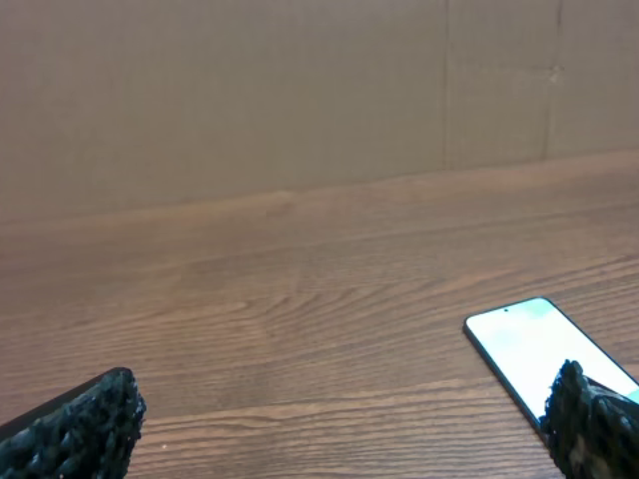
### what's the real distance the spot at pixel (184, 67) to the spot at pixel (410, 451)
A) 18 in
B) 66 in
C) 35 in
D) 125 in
A

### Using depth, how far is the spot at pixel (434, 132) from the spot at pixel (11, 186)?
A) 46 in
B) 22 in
B

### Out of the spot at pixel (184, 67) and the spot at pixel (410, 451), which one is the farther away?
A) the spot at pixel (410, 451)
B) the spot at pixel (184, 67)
B

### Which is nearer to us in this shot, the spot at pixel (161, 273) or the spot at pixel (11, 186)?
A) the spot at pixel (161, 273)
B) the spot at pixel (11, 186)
A

